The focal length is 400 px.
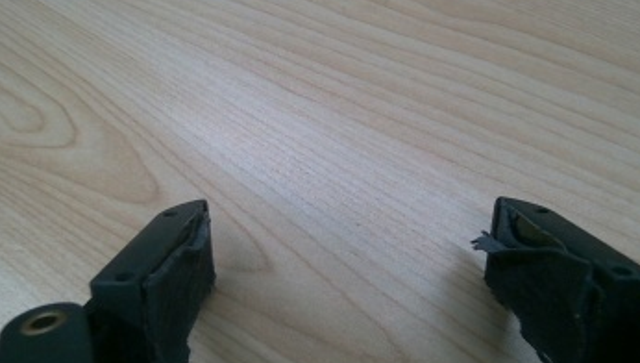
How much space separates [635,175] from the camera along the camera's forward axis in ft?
0.40

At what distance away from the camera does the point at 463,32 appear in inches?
6.08

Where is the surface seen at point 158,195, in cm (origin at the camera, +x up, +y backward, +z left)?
(-0.4, -11.6, 4.7)

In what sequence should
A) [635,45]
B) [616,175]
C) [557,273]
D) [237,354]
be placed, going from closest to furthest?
[557,273], [237,354], [616,175], [635,45]

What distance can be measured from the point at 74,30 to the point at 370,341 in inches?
6.08

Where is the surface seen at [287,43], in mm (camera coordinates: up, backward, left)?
(51, -150, 12)

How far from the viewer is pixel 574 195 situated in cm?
11.7

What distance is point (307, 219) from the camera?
112 millimetres

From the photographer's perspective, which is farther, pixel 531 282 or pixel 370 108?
pixel 370 108

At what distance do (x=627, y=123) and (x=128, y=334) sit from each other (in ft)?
0.51

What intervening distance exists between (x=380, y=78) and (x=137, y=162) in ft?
0.28

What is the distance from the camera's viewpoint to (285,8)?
161mm

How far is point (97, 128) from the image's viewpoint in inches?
5.06

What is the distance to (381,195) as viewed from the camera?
116mm

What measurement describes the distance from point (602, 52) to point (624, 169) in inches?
2.08

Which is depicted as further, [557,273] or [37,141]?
[37,141]

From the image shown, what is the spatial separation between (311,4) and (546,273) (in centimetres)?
13.4

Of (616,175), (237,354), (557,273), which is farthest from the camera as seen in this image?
(616,175)

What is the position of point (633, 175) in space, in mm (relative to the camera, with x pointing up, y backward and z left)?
(2, -121, -94)

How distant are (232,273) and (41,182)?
66 millimetres

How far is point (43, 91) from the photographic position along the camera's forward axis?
13.7 cm

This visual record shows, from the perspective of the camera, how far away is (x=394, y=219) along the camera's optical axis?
113 millimetres
